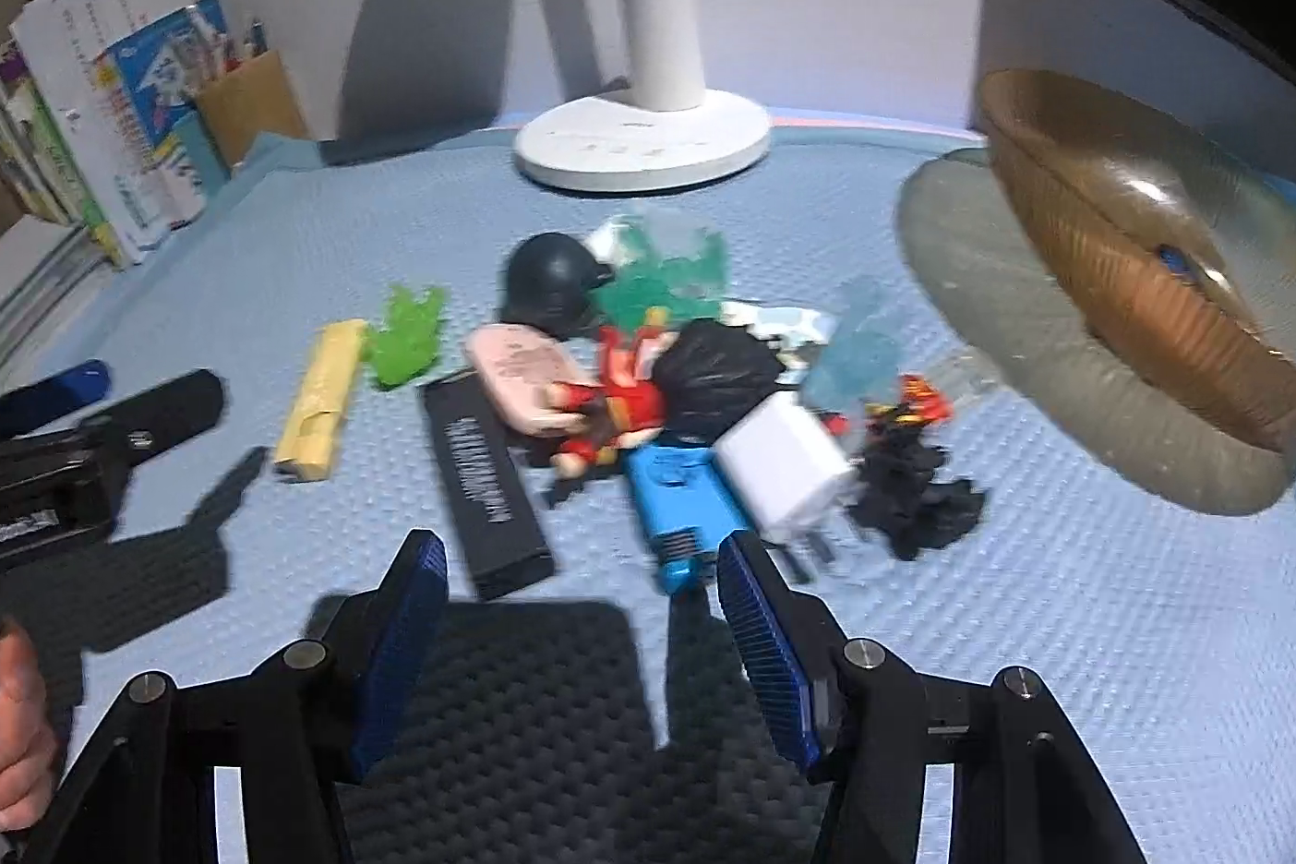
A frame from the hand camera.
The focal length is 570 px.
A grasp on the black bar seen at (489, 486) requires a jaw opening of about 2.3 centimetres.
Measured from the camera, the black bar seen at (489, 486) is 15.9 centimetres away.
